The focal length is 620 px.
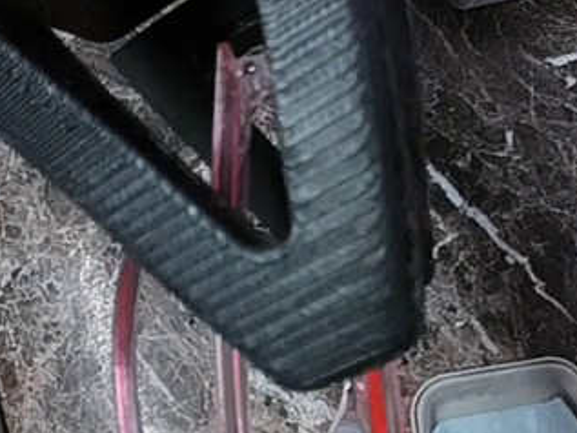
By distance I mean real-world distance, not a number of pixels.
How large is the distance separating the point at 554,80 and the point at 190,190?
0.873ft

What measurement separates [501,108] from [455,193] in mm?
51

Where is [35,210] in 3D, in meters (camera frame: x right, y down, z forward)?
(-0.124, -0.003, 0.289)

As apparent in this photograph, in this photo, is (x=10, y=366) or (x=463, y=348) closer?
(x=463, y=348)

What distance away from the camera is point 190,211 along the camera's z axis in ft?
0.20

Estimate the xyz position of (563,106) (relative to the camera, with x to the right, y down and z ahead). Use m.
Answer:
(0.130, -0.053, 0.275)

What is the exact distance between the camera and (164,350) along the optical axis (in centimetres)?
25.3

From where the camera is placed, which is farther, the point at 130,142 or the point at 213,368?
the point at 213,368

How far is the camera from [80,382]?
0.25m

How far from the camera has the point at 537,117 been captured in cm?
27.4

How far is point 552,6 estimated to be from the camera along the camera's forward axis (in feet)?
0.98

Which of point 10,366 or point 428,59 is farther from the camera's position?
point 428,59

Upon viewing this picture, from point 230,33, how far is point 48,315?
0.20 m

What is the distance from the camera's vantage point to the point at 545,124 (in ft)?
0.89

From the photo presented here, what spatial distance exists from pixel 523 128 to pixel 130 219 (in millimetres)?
247

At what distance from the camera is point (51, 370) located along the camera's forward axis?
0.26m

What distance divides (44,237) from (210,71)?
0.659 feet

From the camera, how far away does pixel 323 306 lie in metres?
0.06

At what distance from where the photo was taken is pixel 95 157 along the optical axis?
6.3 cm

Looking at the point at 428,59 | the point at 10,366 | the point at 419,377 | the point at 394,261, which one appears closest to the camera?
the point at 394,261

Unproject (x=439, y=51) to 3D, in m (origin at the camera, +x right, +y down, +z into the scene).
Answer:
(0.074, -0.082, 0.296)

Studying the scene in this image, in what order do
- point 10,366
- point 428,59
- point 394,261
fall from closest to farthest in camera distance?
point 394,261 < point 10,366 < point 428,59

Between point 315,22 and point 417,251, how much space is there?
2.4 cm
